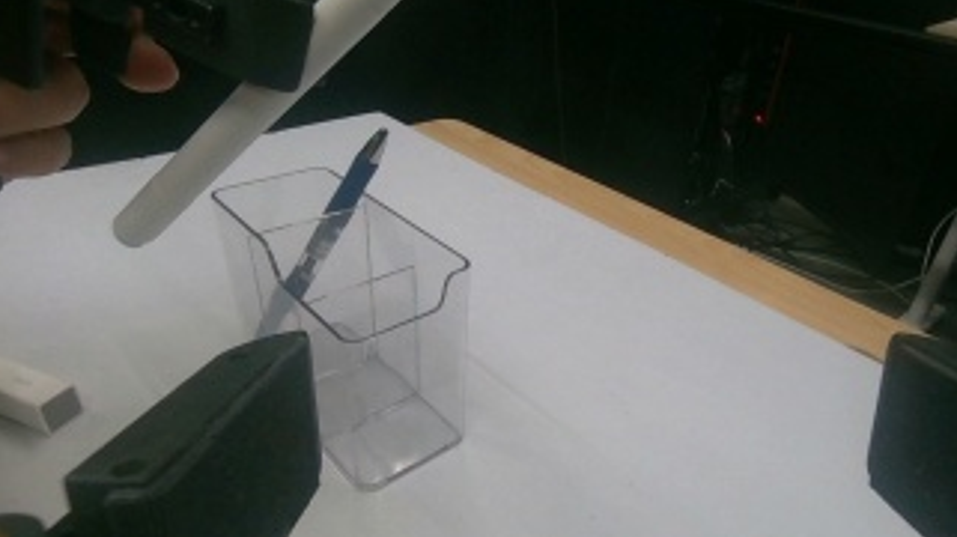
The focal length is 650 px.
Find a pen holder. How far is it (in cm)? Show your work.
Location: (380, 311)
Endpoints: (284, 177), (451, 446)
Apparent span = √((451 - 284)² + (446 - 177)²) = 317 px
Physical span ≈ 16.0 cm
Depth = focal length × physical span / apparent span = 650 × 16.0 / 317 = 32.8 cm
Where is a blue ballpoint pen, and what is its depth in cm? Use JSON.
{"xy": [338, 207], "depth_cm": 31.5}
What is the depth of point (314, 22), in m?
0.158
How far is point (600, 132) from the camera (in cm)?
171.8
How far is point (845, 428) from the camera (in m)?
0.353
